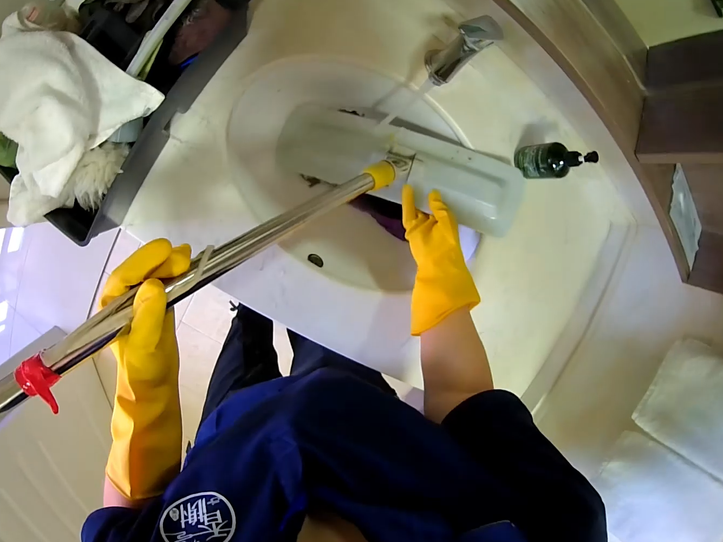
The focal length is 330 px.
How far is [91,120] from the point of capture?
25.4cm

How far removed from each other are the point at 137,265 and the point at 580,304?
2.690ft

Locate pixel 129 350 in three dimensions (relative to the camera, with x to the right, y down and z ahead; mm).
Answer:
(-178, 67, 208)

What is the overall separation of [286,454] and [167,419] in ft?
0.410

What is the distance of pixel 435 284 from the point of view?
0.462m

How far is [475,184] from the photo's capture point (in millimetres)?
517

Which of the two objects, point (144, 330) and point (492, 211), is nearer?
point (144, 330)

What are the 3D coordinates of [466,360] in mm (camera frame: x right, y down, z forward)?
(131, 113, 393)

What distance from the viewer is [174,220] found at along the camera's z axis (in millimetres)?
437

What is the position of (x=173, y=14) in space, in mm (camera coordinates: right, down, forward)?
(-227, -314, 269)

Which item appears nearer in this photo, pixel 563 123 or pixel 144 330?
pixel 144 330

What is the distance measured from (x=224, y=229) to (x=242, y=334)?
397 millimetres

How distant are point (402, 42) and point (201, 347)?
1.224 metres

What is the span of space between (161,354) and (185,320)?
1.106 m

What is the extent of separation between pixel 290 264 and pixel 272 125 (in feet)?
0.828

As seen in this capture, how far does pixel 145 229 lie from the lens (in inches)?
16.84

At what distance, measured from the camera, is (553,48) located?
25.1 cm

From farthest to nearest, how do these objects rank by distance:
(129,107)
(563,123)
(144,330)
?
(563,123) → (129,107) → (144,330)

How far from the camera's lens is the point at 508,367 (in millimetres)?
645

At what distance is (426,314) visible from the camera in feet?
1.479

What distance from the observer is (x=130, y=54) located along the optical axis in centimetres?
28.9

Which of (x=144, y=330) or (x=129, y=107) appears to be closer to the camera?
(x=144, y=330)

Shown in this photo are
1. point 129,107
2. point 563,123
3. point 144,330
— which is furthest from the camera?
point 563,123
